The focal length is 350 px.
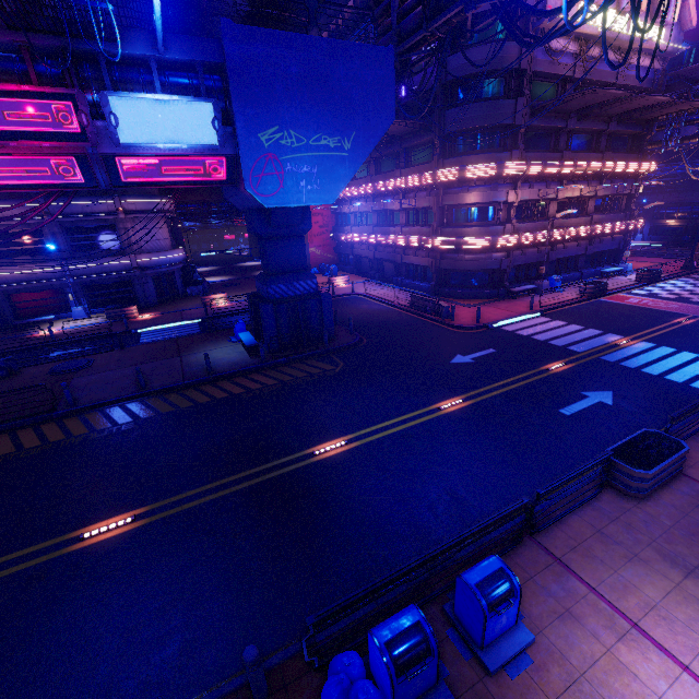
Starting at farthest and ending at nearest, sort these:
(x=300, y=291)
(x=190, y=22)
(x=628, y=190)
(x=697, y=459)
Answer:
(x=628, y=190) → (x=190, y=22) → (x=300, y=291) → (x=697, y=459)

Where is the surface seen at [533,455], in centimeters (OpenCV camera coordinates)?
(552, 320, 1049)

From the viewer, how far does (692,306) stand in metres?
23.0

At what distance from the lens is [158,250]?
31.9 meters

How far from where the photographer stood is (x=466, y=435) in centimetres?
1164

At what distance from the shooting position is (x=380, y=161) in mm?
33375

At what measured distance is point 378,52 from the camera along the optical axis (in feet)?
49.1

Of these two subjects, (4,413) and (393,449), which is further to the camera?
(4,413)

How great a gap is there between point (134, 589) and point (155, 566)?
538 mm

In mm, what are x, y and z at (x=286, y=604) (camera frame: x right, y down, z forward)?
(-1242, 5045, 6914)

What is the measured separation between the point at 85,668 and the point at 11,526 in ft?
17.5

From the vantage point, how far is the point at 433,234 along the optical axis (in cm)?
2764

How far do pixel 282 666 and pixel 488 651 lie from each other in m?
3.41

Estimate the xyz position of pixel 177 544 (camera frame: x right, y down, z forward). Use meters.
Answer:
(-4.12, 4.67, 8.37)

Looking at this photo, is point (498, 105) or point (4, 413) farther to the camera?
point (498, 105)

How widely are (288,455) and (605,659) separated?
330 inches

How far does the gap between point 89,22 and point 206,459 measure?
1423cm

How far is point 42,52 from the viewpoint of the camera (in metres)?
11.4

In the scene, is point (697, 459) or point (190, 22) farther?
point (190, 22)

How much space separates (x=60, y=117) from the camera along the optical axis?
1114 centimetres

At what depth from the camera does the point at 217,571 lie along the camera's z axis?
7652 mm

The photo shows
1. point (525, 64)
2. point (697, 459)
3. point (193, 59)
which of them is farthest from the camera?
point (525, 64)

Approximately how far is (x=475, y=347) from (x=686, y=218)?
183 ft
